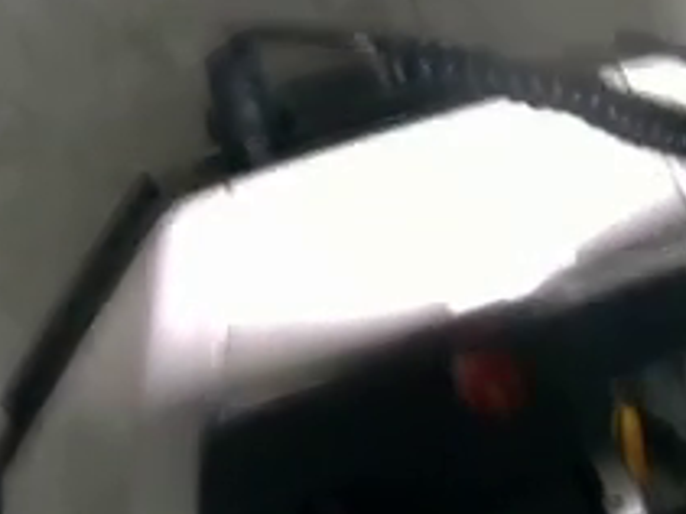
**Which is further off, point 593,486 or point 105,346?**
Point 593,486 is deeper.

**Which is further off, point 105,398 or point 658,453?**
Point 658,453 is deeper.

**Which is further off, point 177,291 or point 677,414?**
Point 677,414 is deeper.

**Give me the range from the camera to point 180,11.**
I'd estimate 61.6cm.

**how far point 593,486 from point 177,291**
Somewhere around 21.3cm.

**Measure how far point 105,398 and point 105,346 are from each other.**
About 2.1cm.

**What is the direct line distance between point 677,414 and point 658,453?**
Around 2.0cm.

